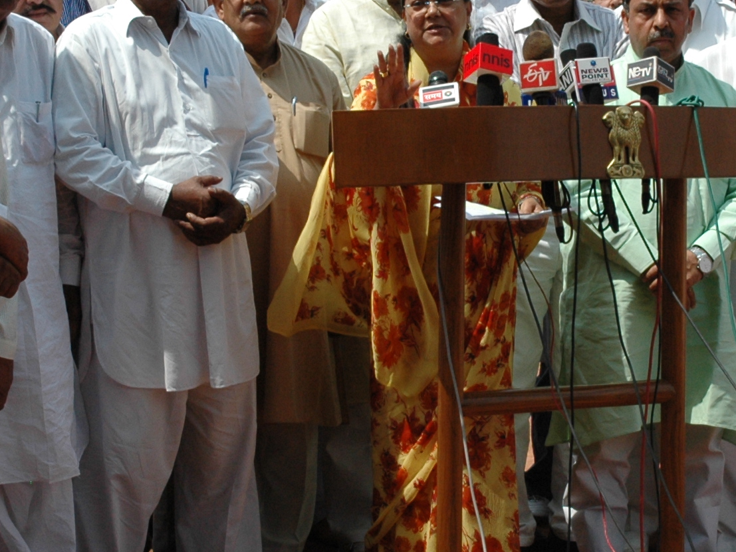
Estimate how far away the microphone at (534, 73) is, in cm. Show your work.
Edge pixels: (536, 21), (541, 105)
Actual span across the line of sight ~ 23.4 cm
Apparent span = sqrt((541 - 536)**2 + (105 - 21)**2) = 84 px
Focal length ~ 1670 px
Depth = focal length * actual span / apparent span = 1670 * 23.4 / 84 = 465.2 cm
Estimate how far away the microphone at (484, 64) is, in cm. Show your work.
Edge pixels: (488, 31), (488, 105)
Actual span across the line of sight ~ 20.4 cm
Apparent span = 105 - 31 = 74 px
Depth = focal length * actual span / apparent span = 1670 * 20.4 / 74 = 460.4 cm
